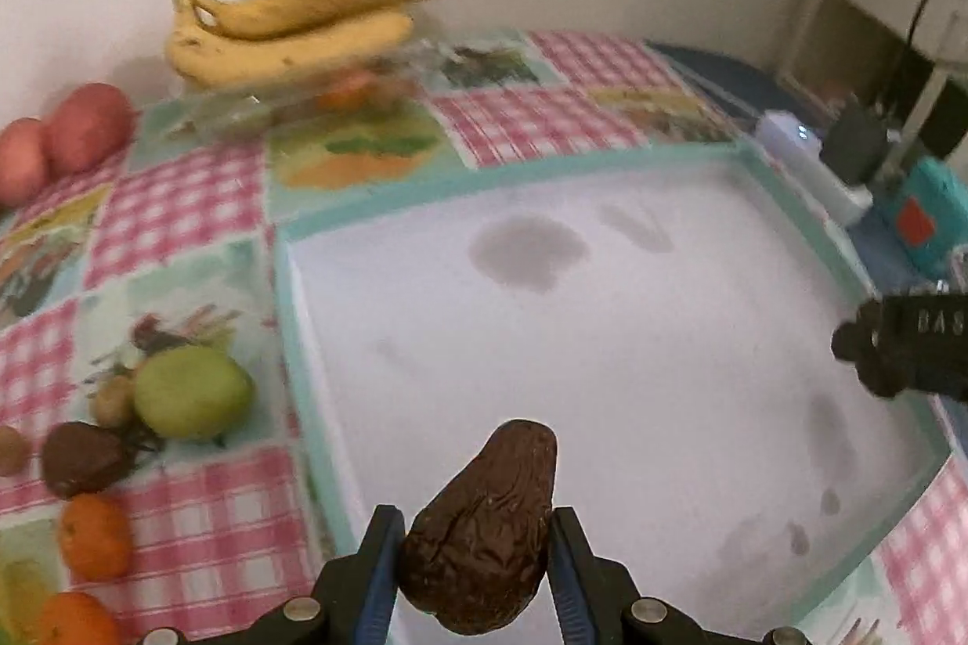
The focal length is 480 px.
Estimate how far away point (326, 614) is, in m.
0.073
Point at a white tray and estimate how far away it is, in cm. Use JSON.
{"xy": [618, 343], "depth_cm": 19.8}
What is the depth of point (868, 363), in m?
0.148
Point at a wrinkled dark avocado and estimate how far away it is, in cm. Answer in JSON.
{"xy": [481, 538], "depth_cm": 9.4}
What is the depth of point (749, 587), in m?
0.155
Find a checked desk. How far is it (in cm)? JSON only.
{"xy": [187, 210], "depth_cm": 22.8}
